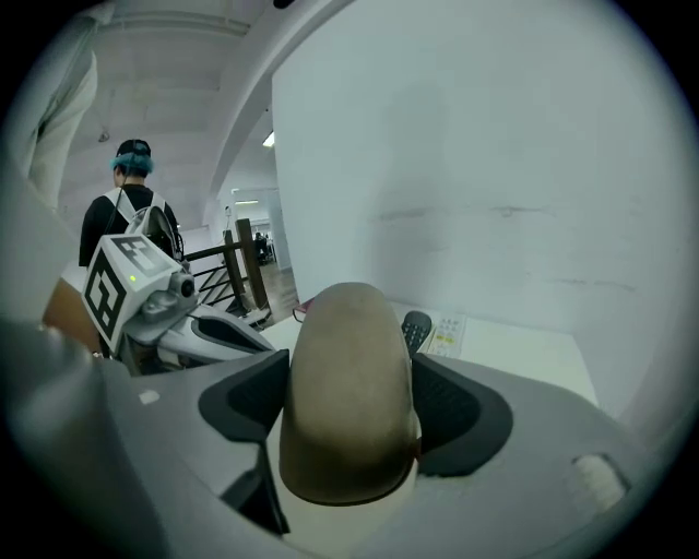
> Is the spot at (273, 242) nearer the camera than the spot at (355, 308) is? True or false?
false
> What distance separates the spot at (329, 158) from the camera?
53.6 centimetres
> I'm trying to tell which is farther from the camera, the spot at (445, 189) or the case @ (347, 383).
the spot at (445, 189)
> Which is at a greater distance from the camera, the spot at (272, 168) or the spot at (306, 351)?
the spot at (272, 168)
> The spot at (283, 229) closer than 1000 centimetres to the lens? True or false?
true
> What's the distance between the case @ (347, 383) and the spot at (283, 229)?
480.3 centimetres
